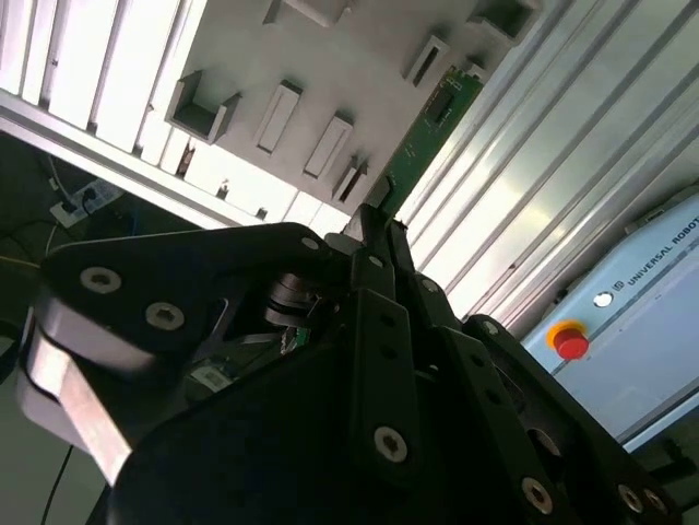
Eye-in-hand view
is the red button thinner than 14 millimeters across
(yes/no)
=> No.
